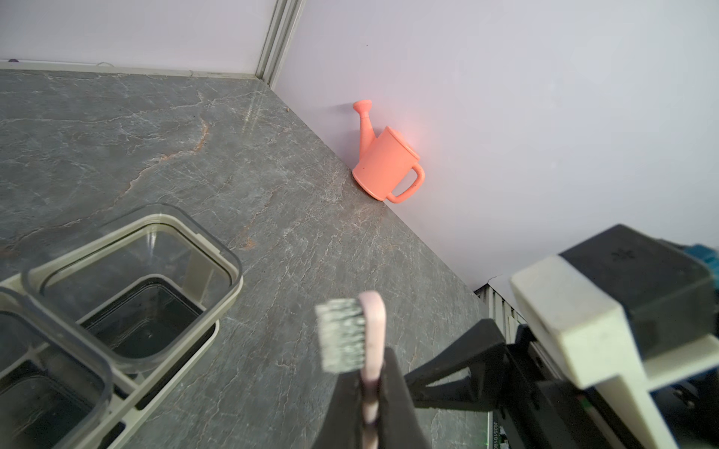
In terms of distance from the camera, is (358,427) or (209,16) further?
(209,16)

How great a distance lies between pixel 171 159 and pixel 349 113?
371 millimetres

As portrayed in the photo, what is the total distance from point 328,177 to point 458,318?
13.69 inches

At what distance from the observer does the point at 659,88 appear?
1.271 feet

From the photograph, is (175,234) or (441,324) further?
(441,324)

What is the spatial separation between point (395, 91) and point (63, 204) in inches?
20.20

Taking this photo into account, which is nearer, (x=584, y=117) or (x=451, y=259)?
(x=584, y=117)

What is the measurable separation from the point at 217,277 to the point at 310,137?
412 mm

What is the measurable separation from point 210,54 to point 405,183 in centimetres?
45.6

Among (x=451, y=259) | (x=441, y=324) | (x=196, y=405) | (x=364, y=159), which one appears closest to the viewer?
(x=196, y=405)

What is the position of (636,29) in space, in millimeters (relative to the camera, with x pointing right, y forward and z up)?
(406, 374, 267)

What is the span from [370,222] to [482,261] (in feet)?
0.985

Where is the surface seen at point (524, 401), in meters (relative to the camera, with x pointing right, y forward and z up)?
(0.086, 0.134, -0.090)

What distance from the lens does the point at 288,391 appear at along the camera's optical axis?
244 millimetres

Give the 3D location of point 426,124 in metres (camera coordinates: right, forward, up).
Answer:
(0.133, 0.529, 0.189)

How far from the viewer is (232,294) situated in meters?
0.174

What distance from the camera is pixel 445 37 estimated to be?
1.520ft

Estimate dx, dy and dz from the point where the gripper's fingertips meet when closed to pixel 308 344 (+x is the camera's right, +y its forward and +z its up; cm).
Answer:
(-6.0, 18.6, -7.8)

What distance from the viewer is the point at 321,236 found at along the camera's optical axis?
0.391m

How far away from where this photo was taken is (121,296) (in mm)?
204

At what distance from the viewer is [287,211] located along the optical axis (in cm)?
38.1

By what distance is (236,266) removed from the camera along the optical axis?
0.182 metres

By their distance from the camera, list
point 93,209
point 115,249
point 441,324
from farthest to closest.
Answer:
point 441,324 → point 93,209 → point 115,249

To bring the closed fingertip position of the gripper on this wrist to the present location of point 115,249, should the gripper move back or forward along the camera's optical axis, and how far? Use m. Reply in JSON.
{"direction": "forward", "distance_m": 0.066}

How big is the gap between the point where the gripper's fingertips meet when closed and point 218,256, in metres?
0.139

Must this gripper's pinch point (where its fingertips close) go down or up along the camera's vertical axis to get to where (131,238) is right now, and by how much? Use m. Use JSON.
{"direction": "up", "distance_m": 0.040}

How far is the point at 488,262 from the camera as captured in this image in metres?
0.591
